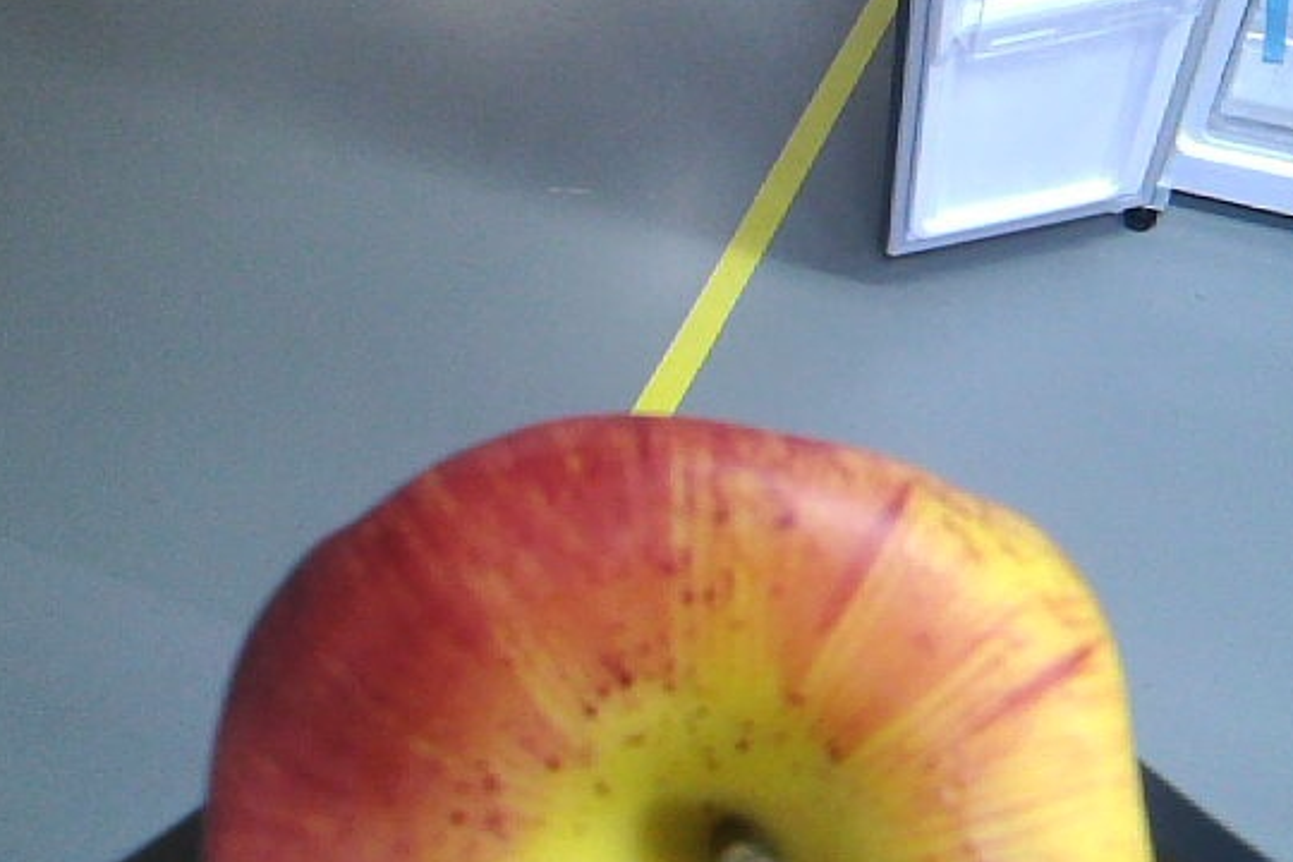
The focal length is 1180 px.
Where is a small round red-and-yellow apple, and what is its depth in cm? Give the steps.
Location: (671, 757)
Edge pixels: (216, 757), (1133, 757)
Span in the image = 1133 − 216 = 917 px
Real span ≈ 6.8 cm
Distance = focal length × real span / span in the image = 1180 × 6.8 / 917 = 8.8 cm
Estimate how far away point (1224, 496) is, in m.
1.413
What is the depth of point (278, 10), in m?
2.126
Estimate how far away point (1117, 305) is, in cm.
159.2
